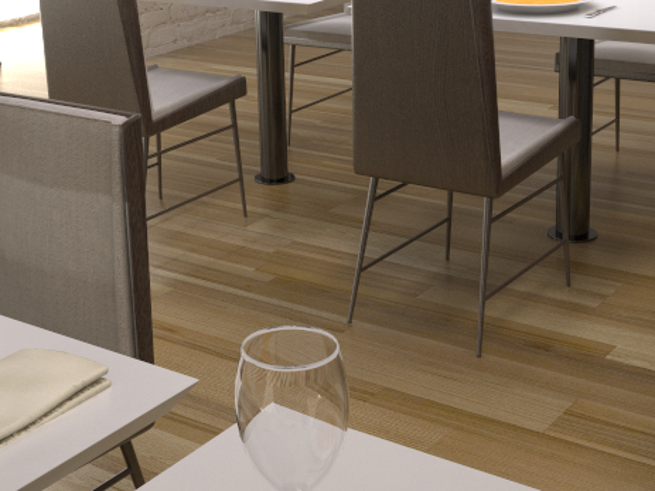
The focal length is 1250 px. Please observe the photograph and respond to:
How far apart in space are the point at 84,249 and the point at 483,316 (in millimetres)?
1427

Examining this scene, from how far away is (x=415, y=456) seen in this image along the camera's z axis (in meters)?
1.25

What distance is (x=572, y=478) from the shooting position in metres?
2.68

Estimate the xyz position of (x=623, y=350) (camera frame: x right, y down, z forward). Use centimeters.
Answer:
(73, 25, 324)

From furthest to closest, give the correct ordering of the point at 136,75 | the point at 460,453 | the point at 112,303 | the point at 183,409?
the point at 136,75, the point at 183,409, the point at 460,453, the point at 112,303

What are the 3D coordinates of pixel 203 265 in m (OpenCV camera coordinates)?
(-0.38, 0.06, 3.81)

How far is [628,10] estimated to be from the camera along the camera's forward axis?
11.3 ft

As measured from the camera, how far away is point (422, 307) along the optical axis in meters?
3.50

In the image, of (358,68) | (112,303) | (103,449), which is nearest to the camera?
(103,449)

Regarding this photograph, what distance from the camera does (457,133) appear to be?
308 centimetres

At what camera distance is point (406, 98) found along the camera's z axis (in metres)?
3.12

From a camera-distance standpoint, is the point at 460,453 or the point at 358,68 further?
the point at 358,68

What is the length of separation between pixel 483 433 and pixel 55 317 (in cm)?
115

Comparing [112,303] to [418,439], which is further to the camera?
[418,439]

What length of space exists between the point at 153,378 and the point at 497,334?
6.64ft

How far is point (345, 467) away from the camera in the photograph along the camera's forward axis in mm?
1233

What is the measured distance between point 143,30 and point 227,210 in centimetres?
265

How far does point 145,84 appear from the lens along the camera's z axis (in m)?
3.66

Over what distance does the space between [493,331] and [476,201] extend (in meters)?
1.05

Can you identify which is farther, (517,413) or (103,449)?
(517,413)

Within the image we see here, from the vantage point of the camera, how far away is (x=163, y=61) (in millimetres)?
6601

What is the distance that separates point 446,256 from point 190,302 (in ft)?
2.61

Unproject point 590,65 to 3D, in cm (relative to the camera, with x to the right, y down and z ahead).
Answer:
(78, -54, 379)
